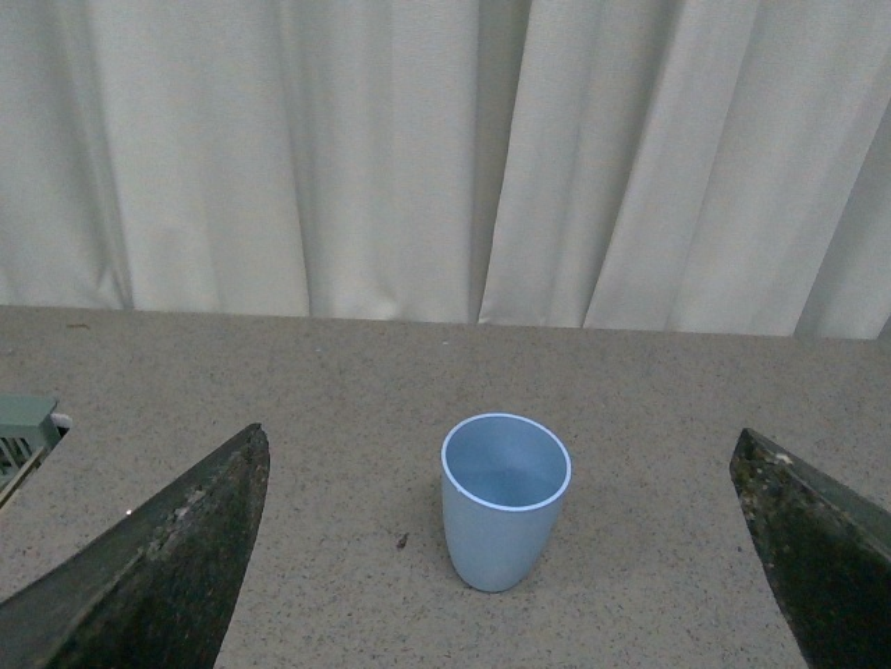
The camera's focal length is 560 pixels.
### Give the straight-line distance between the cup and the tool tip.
about 296 mm

